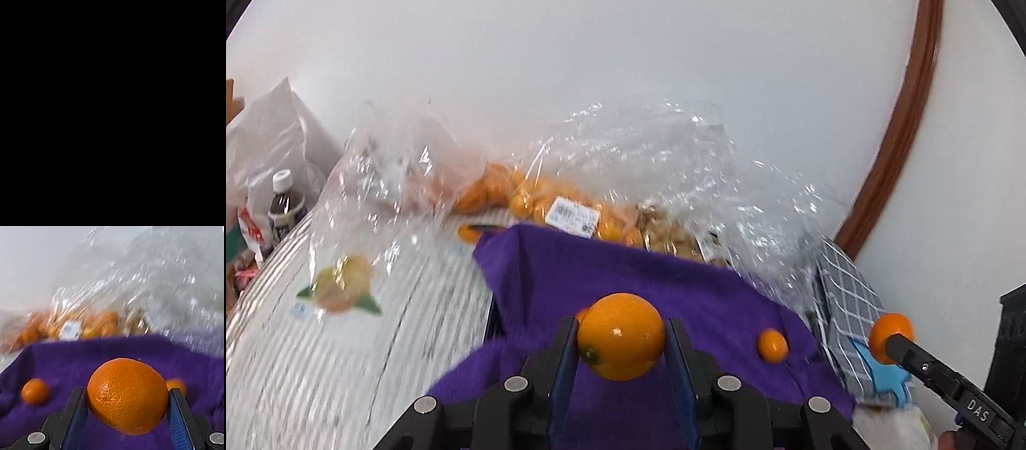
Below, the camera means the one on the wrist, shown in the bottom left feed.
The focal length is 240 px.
Q1. Distance of the surface at (114, 357) relative to the purple towel located at (81, 368)?
A1. They're about 5.9 centimetres apart.

Q2. Compute the depth of the purple towel located at (81, 368) in camera coordinates.
A2. Looks like 37.7 centimetres.

Q3. If I drew a straight line from the surface at (109, 372) to the surface at (16, 242), how long would it be?
A3. I get 54.4 centimetres.

Q4. Distance of the surface at (146, 393) relative to the surface at (113, 340)?
A4. Somewhere around 25.7 centimetres.

Q5. Of the surface at (16, 242) and the surface at (146, 393), which lies nearer to the camera?
A5. Pretty sure it's the surface at (146, 393).

Q6. distance from camera to the surface at (113, 340)?
A6. I'd say 36.2 centimetres.

